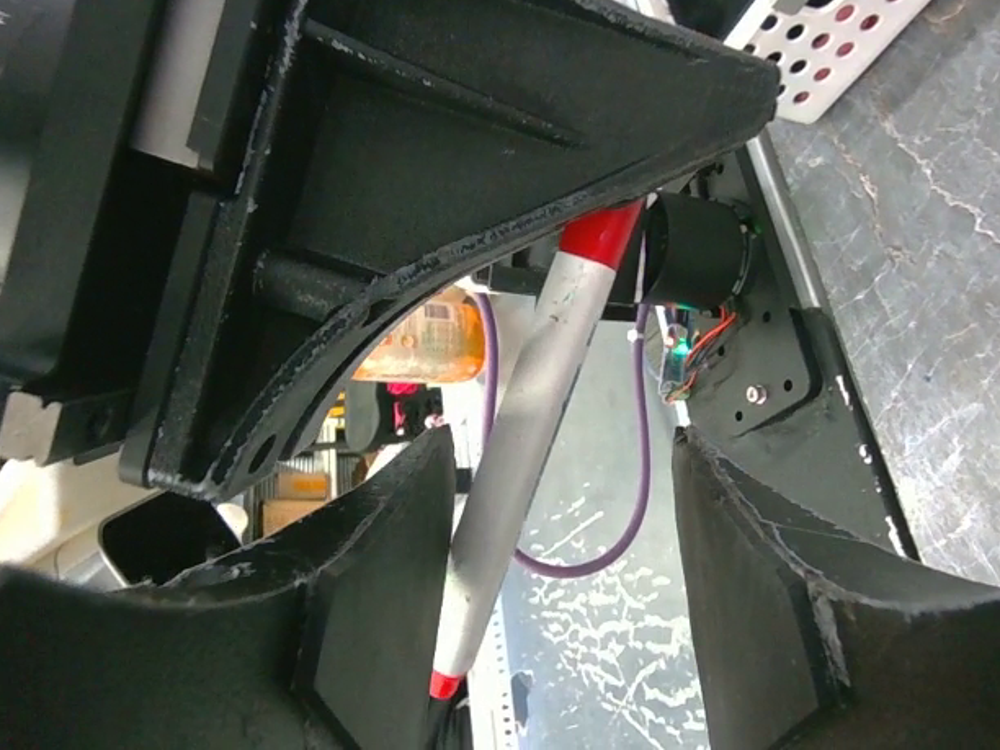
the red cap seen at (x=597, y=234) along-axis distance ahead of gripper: 0.018 meters
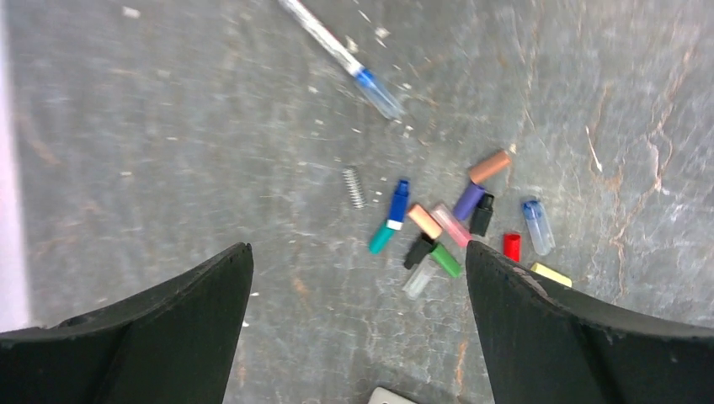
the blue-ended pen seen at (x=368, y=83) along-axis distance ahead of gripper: 0.162 meters
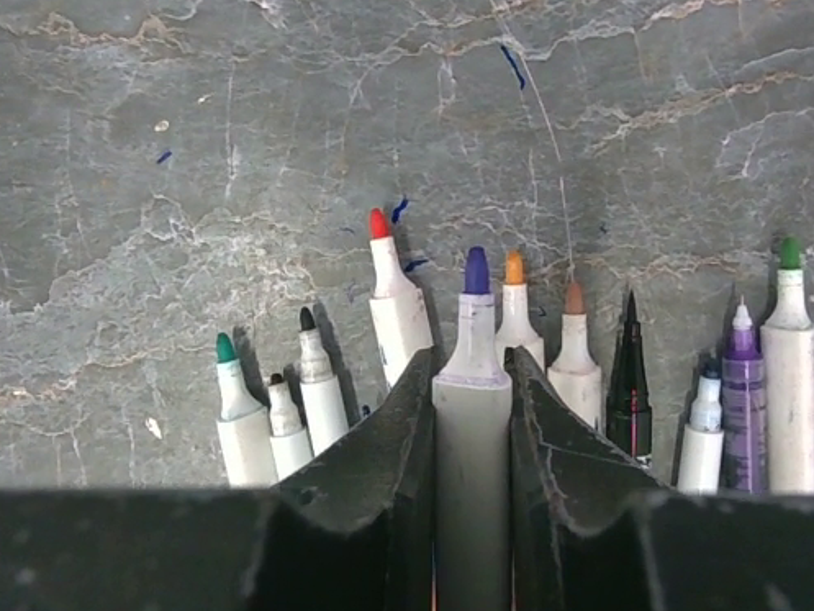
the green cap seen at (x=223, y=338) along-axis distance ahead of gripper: 0.015 meters
